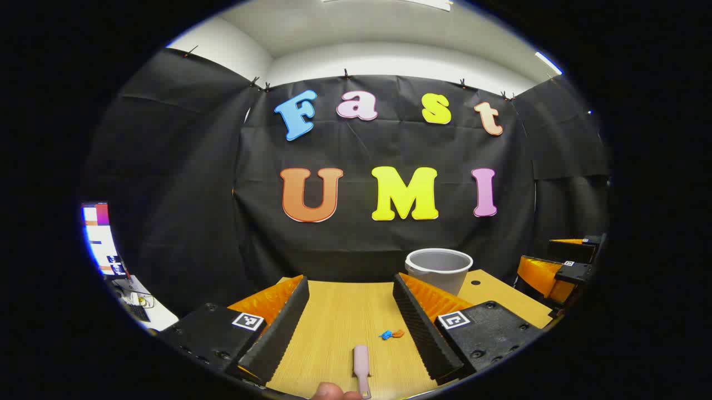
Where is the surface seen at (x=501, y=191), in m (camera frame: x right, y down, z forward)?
(0.776, -0.062, 0.701)

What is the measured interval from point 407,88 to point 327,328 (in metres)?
1.367

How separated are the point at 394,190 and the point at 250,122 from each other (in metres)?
0.912

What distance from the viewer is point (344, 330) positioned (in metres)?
0.369

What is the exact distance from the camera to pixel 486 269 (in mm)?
674

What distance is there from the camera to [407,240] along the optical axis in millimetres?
712

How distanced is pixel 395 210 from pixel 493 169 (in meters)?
0.604

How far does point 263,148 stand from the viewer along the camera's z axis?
0.786 m

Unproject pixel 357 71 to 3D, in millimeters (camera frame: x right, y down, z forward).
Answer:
(15, -1064, 934)

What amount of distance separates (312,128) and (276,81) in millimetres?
702

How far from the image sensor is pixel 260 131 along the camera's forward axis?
2.650ft

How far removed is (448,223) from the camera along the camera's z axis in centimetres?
72.2

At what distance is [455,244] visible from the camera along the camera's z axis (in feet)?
2.324

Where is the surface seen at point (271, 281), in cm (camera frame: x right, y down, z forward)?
(-39.6, 42.4, 67.8)

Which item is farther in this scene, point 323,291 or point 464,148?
point 464,148

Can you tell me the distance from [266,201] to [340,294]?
0.530 metres

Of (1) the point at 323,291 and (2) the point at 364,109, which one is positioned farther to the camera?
(2) the point at 364,109

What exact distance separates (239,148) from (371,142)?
2.222ft

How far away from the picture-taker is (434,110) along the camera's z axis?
2.810 ft

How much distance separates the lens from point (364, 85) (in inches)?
33.81
